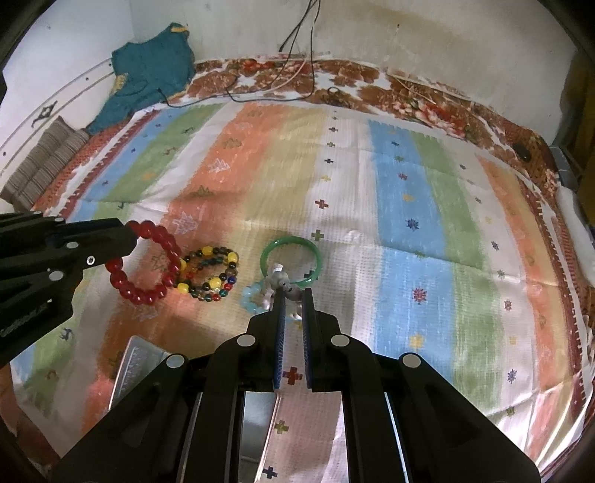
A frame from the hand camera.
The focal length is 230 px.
Question: which is deeper the spot at pixel (188, 100) or the spot at pixel (175, 188)
Reply in plain English.
Answer: The spot at pixel (188, 100), it's more distant.

Question: Work out how far the spot at pixel (233, 291) is from the camera's viewpoint. Reply in plain English.
Answer: It's 10.0 in away.

Question: Give me the range from the camera to the spot at pixel (301, 348). Reply in plain English.
Answer: Roughly 8.7 in from the viewpoint.

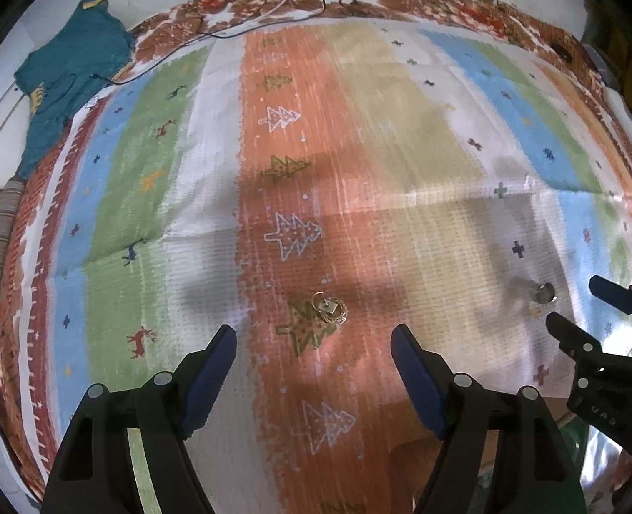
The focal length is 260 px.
Question: which is deeper the spot at pixel (387, 142) or the spot at pixel (432, 76)
Reply in plain English.
Answer: The spot at pixel (432, 76), it's more distant.

Question: Work out how far the spot at pixel (166, 74) is from the camera's viewpoint. Reply in plain English.
Answer: It's 11.7 in away.

Question: Give me the range from the camera to the spot at pixel (407, 89). Reply in plain English.
Answer: Roughly 9.4 in from the viewpoint.

